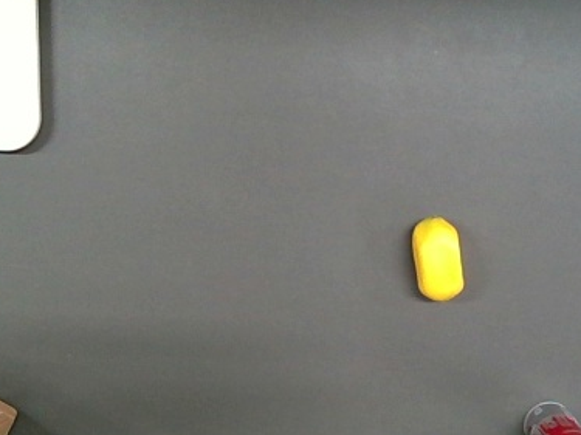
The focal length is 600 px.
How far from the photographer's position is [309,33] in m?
0.590

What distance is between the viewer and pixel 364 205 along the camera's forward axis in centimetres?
60.1

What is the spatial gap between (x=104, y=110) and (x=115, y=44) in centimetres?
6.5

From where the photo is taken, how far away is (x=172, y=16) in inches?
23.54

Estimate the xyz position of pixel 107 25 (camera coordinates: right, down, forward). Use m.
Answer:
(-0.177, -0.186, 0.604)

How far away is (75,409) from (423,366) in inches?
14.80

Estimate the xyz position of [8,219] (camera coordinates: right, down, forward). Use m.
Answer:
(-0.288, 0.003, 0.630)

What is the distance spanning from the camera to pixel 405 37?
58.3 centimetres

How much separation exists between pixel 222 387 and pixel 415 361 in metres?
0.207

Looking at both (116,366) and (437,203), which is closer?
(437,203)

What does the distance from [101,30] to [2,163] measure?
0.551 feet

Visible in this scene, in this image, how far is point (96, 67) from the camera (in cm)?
60.8

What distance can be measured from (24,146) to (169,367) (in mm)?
269

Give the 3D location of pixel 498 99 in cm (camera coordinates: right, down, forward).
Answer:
(20.5, -11.6, 58.2)

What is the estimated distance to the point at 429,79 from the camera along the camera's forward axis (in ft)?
1.919

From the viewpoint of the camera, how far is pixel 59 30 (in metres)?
0.607

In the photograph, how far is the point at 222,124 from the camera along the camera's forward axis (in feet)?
1.982

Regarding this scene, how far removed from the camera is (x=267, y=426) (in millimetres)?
631

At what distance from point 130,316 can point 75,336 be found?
0.211ft

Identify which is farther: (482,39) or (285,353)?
(285,353)

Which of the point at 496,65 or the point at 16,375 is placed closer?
the point at 496,65
